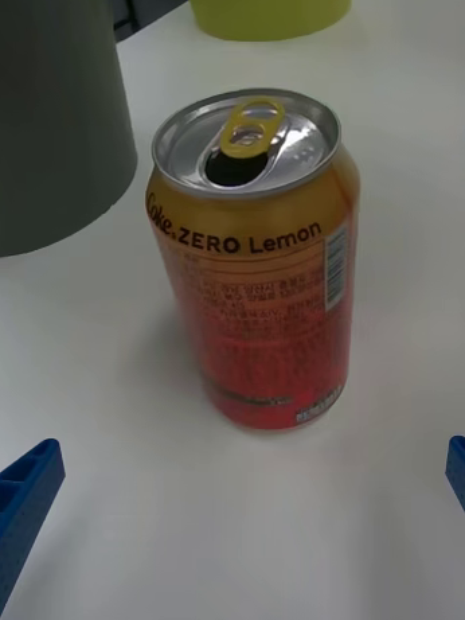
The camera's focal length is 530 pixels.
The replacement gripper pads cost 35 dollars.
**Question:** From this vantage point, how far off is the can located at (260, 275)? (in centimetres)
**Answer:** 14.9

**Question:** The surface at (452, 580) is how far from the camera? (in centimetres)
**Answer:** 18.1

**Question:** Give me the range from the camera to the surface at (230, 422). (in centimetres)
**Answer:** 23.2

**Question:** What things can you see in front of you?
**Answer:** I can see an opened drink can on a white surface, part of a dark grey rounded object, part of a yellow-green object, and blue gripper fingers at the edges.

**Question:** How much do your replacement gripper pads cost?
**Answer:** 35 dollars

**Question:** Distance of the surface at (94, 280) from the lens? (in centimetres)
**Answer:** 30.1

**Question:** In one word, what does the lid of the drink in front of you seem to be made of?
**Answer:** Metal

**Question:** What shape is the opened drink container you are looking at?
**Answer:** It is a cylinder that narrows near the top.

